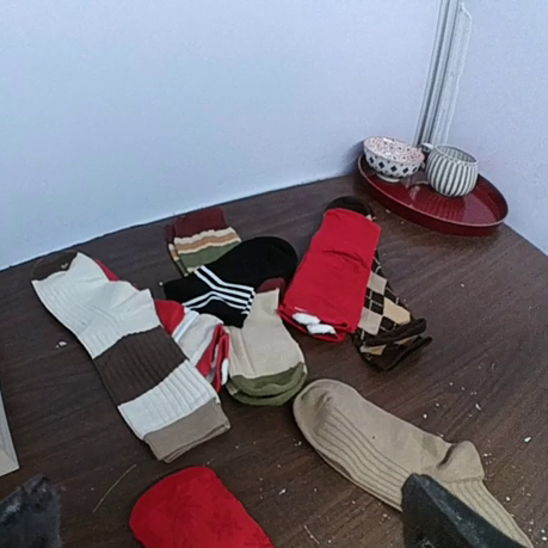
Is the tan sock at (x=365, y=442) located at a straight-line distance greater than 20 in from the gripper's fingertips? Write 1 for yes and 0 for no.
0
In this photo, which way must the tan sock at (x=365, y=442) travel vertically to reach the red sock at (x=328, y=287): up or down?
Up
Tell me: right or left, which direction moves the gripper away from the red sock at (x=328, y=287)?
Left
